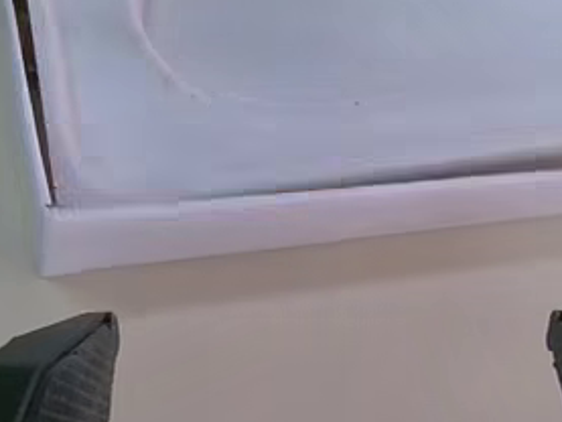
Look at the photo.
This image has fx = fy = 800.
<question>how far away is the box near <398, 216> from the camera in this shot</question>
<answer>164 mm</answer>
<question>how far away is the spot at pixel <546, 254> from the camera in this shot</question>
<answer>183 mm</answer>
<question>how far away is the spot at pixel <76, 39> from the camera in this shot</question>
<answer>150 mm</answer>
